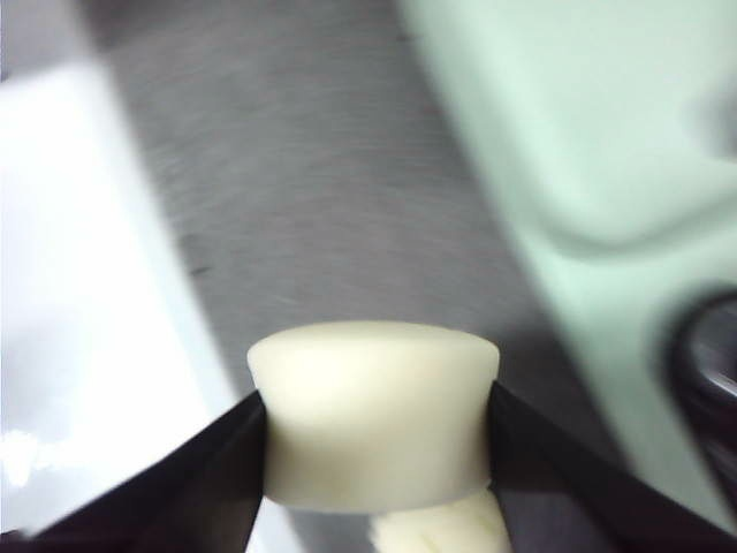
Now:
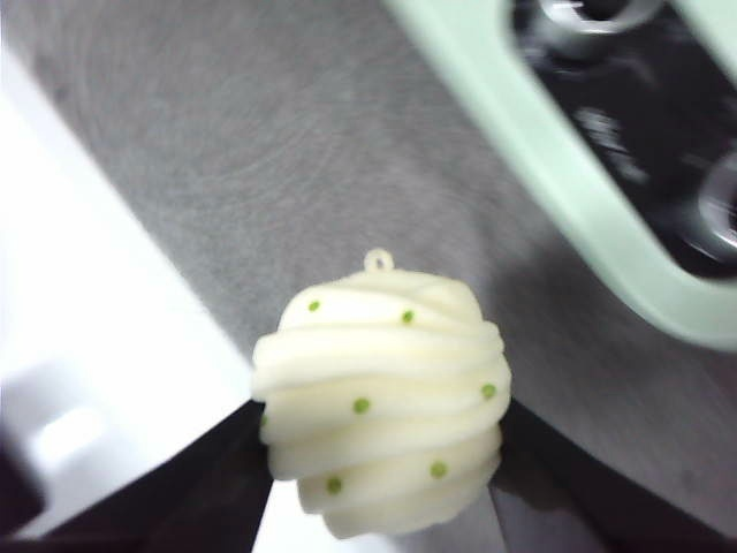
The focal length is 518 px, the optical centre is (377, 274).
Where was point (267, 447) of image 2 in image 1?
on the gripper
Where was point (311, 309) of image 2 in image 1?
moved
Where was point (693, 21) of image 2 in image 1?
out of view
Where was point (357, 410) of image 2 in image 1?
moved
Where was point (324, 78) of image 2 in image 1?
[454, 314]
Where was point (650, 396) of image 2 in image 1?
out of view
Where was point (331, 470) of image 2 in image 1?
moved
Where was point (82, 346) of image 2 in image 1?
hidden
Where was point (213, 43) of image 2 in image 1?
[356, 258]
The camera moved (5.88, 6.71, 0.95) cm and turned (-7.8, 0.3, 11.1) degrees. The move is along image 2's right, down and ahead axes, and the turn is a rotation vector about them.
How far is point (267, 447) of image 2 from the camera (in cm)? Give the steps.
Same point in image 1: it moves with the camera, so can't triangulate
Depth ~ 10.4 cm
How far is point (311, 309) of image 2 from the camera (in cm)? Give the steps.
Same point in image 1: it moved, so can't triangulate
Depth ~ 10.0 cm
